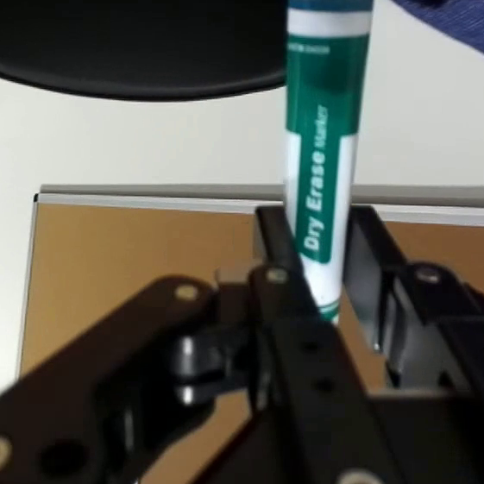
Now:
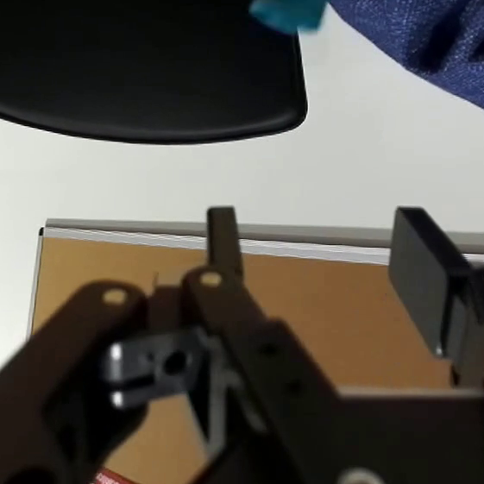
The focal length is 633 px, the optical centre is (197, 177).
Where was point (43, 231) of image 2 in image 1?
[38, 197]
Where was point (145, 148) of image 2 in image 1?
[139, 111]
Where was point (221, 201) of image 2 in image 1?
[217, 162]
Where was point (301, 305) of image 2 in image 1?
hidden
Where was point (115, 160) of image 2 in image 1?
[109, 124]
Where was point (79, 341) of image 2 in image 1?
on the gripper
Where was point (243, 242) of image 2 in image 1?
[240, 202]
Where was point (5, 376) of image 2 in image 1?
on the gripper
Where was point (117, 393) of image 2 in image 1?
on the gripper
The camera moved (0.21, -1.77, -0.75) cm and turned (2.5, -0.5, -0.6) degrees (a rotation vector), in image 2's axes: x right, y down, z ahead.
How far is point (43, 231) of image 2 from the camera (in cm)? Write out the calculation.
Match in image 1: (38, 197)
Lens distortion: small
With the camera's turn undone = (38, 197) rotated by (-2.5, 0.5, 0.6) degrees = (43, 223)
Shift in y = 223 - 231 = -8 px, too small to triangulate
Depth ~ 131.8 cm
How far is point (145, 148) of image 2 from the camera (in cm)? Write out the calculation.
Match in image 1: (139, 111)
Lens distortion: small
With the camera's turn undone = (139, 111) rotated by (-2.5, 0.5, 0.6) degrees = (145, 138)
Shift in y = 138 - 148 = -10 px
Pixels from centre = 138 - 177 = -39 px
Depth = (focal length * move down - pixels from centre * move ahead) / shift = (633 * (-1.77) - (-39) * (-0.75)) / (-10) = (-1120.41 - 29.25) / (-10) = -1149.66 / (-10) = 115.0 cm
